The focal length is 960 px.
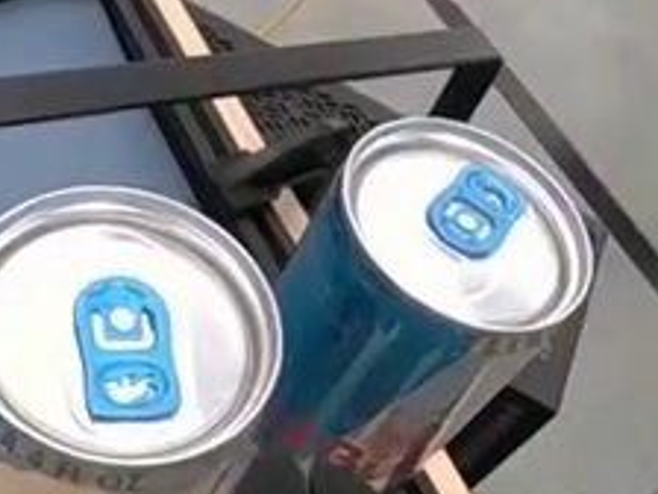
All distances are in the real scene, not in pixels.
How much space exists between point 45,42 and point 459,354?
326mm

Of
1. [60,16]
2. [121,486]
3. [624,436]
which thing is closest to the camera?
[121,486]

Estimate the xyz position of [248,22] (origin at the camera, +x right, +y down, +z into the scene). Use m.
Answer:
(-0.166, -0.440, 1.936)

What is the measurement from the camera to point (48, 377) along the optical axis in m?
0.134

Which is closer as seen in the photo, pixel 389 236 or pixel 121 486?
pixel 121 486

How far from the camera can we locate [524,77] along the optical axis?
2.150 meters

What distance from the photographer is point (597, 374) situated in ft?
5.494

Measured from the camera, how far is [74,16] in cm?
45.4

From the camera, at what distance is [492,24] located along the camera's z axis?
223.4cm

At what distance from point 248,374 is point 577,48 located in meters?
2.266

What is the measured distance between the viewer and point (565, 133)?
6.820 ft

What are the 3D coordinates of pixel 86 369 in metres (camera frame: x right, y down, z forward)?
(-0.036, 0.018, 0.137)

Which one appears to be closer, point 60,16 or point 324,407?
point 324,407

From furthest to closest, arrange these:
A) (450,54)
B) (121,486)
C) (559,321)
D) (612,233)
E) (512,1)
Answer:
(512,1) → (612,233) → (450,54) → (559,321) → (121,486)

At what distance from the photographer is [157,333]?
0.476ft

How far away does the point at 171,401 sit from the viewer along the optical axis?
0.138 metres

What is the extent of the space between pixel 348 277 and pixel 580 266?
45 mm

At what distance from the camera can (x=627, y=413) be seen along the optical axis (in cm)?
164.6

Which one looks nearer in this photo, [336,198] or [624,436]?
[336,198]

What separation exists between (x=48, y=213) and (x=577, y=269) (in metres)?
0.098

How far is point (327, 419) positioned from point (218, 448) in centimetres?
6.2

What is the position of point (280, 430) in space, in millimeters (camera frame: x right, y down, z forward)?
(-11, 40, 208)
